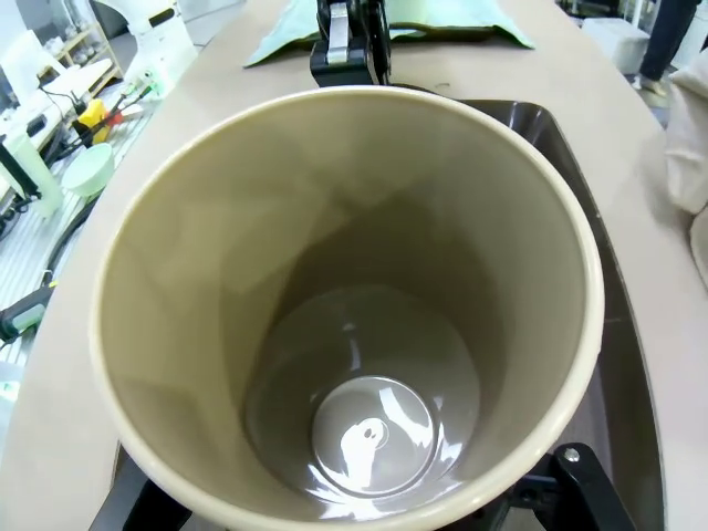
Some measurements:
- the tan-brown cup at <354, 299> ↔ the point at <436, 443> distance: 2.6 inches
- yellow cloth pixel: Yellow cloth not visible
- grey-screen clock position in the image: Not in the image
